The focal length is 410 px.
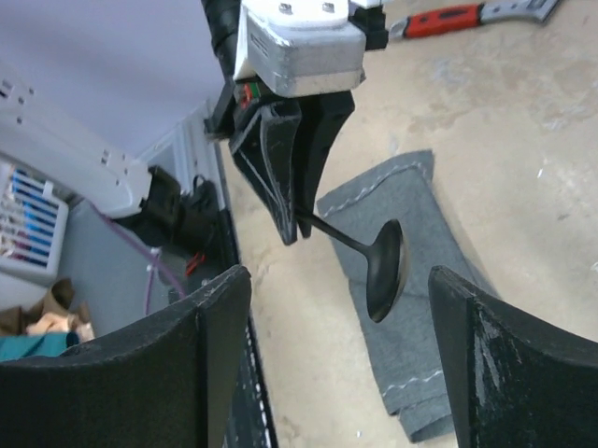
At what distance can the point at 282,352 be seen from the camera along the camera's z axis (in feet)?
1.588

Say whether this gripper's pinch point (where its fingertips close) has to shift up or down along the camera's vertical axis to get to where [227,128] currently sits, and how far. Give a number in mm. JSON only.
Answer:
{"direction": "up", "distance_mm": 82}

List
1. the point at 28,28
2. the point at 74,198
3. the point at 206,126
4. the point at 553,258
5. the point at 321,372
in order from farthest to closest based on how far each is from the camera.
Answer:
the point at 74,198 > the point at 28,28 > the point at 321,372 > the point at 553,258 > the point at 206,126

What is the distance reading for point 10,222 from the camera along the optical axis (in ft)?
2.578

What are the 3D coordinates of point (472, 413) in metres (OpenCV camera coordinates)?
(0.043, 0.047, 0.094)

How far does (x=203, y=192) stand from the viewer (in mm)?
664

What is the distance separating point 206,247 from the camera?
2.005ft

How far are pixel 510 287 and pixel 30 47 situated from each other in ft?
2.440

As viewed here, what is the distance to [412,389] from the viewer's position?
34.5 centimetres

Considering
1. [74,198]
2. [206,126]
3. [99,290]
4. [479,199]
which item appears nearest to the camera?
[206,126]

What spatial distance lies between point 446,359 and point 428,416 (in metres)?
0.250

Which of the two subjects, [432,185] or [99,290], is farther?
[99,290]

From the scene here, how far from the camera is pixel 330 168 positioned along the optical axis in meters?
0.552

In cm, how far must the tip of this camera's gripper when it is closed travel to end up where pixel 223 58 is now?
17.1

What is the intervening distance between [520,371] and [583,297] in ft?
1.088

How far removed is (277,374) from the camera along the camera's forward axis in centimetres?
47.5

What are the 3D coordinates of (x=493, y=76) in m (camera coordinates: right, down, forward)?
(0.230, -0.175, 0.458)

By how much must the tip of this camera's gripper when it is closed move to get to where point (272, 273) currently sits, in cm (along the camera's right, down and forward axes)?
(-4.9, 4.7, 39.3)

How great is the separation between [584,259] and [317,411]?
0.304 metres

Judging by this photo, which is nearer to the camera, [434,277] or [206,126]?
[434,277]

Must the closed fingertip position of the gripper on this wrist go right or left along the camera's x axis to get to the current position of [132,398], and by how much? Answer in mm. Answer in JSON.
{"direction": "left", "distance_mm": 42}

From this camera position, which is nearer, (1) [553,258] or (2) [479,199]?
(1) [553,258]

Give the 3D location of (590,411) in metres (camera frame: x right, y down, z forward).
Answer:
(0.039, 0.025, 0.049)

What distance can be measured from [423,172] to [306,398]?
0.925ft

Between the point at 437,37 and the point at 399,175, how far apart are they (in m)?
0.228

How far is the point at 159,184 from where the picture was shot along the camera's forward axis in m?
0.530

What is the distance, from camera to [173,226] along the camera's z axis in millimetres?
548
